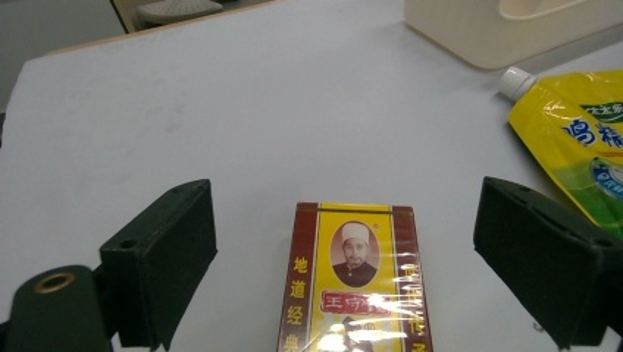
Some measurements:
What's the straight distance from the point at (542, 131) over to the point at (313, 40)? (in metres) Answer: 0.221 m.
Give me the range from the camera to the point at (196, 121). (in metres) Answer: 0.248 m.
From where the camera sits, does the point at (542, 131) lie nearer than the point at (128, 109)? Answer: Yes.
Could you estimate how far the point at (595, 304) is from the camera? (in metres) Answer: 0.063 m.
the depth at the point at (550, 103)? (in metres) Answer: 0.224 m.
Guess how far the point at (313, 40) is from the lens. (in metres) Answer: 0.326 m.
